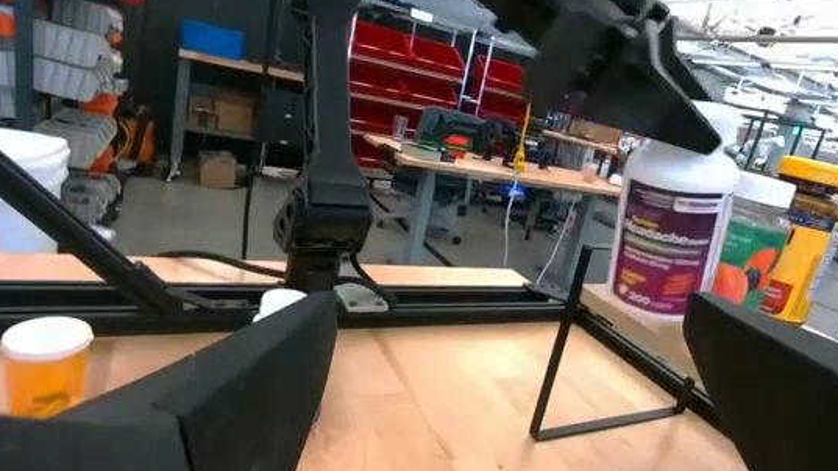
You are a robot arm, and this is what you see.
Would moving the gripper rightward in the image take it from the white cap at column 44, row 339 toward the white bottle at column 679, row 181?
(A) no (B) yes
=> B
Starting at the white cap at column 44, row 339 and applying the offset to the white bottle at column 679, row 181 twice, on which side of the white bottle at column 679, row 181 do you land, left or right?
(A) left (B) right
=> B
